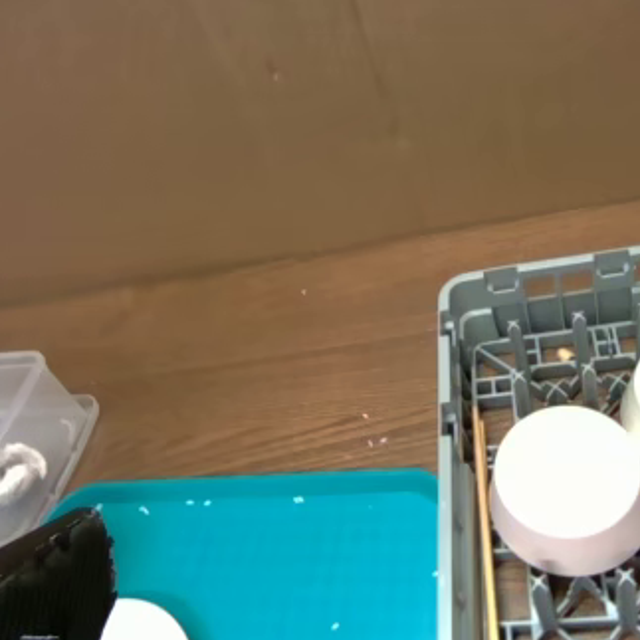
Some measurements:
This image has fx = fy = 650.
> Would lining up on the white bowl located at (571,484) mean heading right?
yes
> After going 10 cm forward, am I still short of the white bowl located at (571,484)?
yes
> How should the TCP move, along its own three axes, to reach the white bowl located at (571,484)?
10.2 cm to the right, 20.9 cm down, 26.7 cm forward
